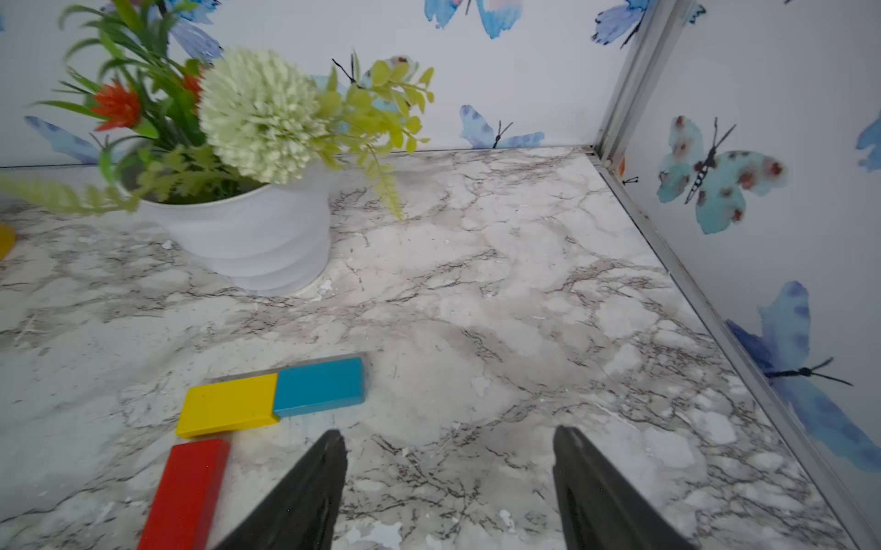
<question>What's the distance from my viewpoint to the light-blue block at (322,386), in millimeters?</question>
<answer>It's 223 mm away.</answer>
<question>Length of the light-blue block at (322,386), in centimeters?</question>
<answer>Around 6.2 cm, longest side.</answer>
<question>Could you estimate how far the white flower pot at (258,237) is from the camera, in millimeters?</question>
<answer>Roughly 215 mm from the viewpoint.</answer>
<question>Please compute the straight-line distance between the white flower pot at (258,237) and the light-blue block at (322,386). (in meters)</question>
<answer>Straight line: 0.108 m.</answer>
